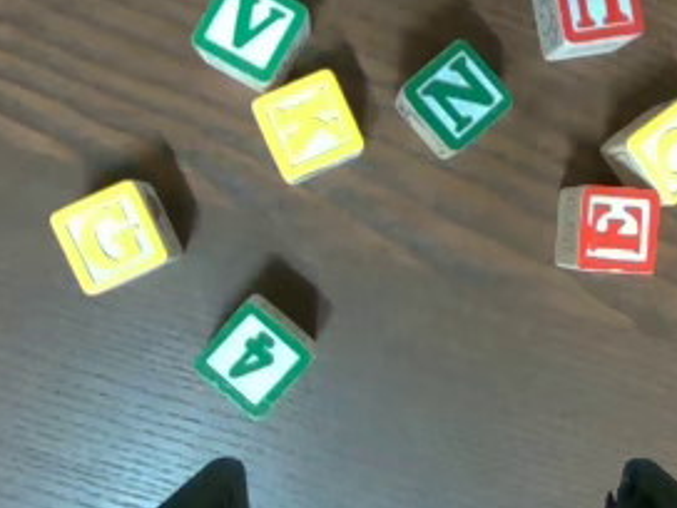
Trimming a strip off just one side edge, which side, right or left, would you crop to cut out the green block at pixel (255, 359) but keep the pale yellow-faced cube at pixel (663, 153)?
left

After a left-right flip of the image, is the pale yellow-faced cube at pixel (663, 153) to the left or right of the yellow cube at pixel (304, 115)?
left

With a dark bar growing down from the image's top, would the green block at pixel (255, 359) stay uncovered longer than the pale yellow-faced cube at pixel (663, 153)?
yes

